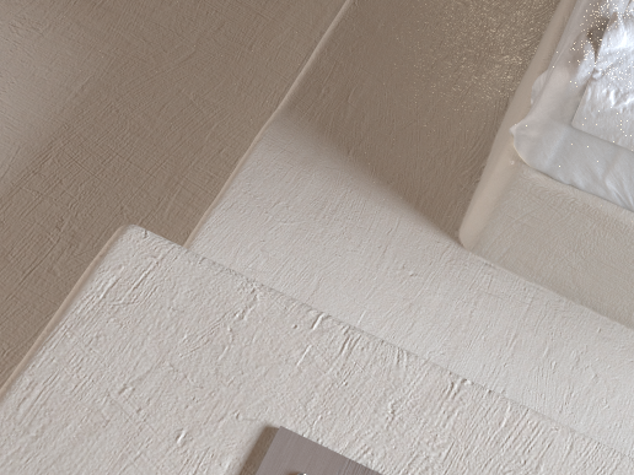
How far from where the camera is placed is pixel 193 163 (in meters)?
2.15

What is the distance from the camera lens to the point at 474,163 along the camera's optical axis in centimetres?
202

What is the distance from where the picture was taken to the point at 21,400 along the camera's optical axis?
1.13 m

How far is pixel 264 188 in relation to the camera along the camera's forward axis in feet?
6.16

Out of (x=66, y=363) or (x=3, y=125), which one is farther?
(x=3, y=125)

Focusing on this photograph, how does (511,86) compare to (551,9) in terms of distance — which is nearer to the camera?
(511,86)

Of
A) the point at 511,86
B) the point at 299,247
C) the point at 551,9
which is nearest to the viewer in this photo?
the point at 299,247

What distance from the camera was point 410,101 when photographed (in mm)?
2084

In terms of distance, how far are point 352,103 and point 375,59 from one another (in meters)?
0.14

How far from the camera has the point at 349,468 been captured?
1158 millimetres

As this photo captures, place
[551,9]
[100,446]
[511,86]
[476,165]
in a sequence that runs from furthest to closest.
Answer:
[551,9]
[511,86]
[476,165]
[100,446]

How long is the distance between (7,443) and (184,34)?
1.42m

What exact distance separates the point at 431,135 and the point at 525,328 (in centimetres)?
43

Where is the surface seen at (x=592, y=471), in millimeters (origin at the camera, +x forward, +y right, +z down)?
(1228, 313, 266)

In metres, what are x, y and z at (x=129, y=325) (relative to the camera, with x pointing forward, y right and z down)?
(1.22, -0.21, 0.10)

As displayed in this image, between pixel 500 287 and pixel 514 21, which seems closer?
pixel 500 287

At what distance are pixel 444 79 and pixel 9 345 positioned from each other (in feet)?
3.16

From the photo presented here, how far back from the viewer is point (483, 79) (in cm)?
217

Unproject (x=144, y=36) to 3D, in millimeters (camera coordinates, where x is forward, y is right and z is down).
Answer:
(2340, -367, -425)

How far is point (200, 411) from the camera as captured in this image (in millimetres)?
1169

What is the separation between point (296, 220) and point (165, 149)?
0.43m

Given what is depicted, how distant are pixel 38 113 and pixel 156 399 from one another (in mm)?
1129

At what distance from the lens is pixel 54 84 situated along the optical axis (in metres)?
2.20
